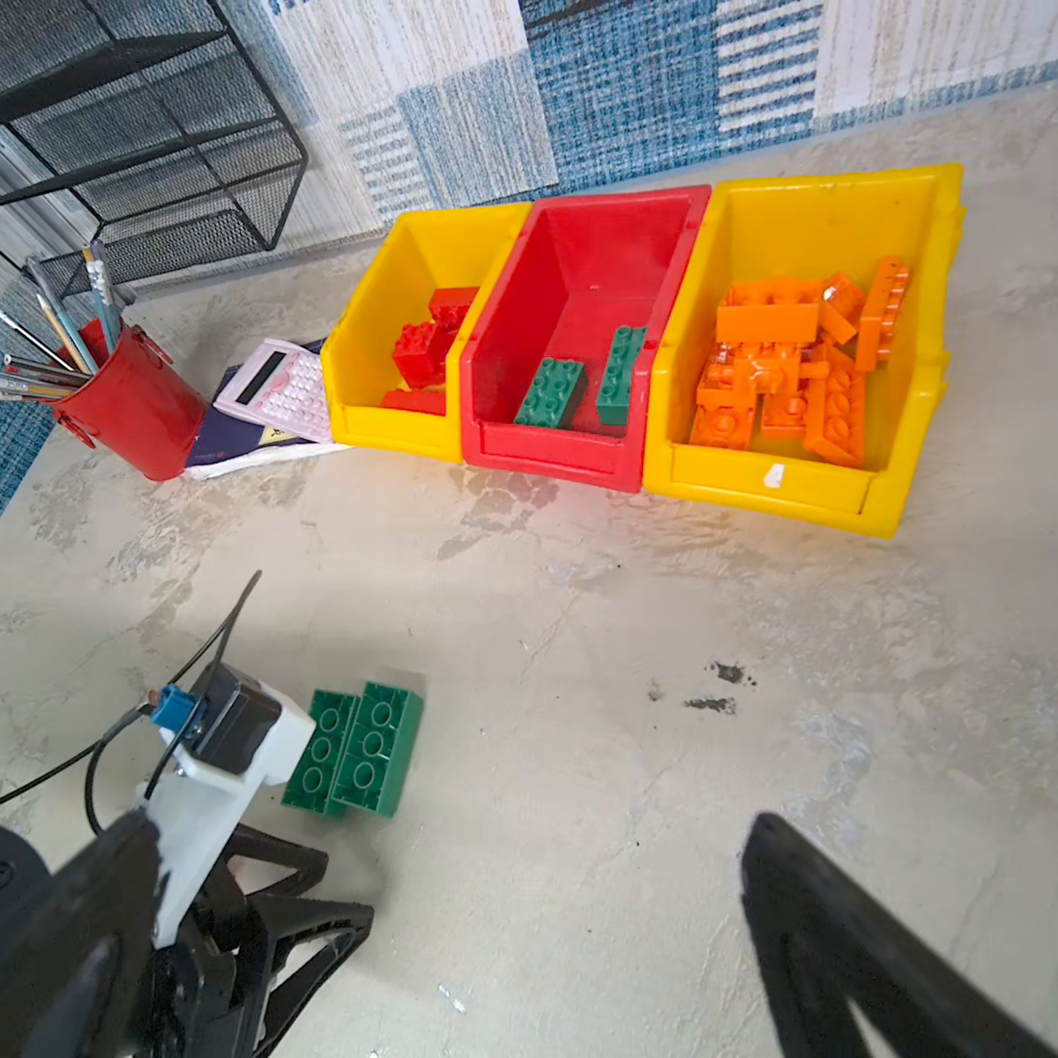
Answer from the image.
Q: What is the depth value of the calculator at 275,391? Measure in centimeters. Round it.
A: 53
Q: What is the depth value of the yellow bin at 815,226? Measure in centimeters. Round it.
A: 35
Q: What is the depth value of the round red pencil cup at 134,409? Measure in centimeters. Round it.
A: 52
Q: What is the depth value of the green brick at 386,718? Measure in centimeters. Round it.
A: 35
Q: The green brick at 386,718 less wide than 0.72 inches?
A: No.
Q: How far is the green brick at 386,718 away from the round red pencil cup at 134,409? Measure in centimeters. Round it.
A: 35
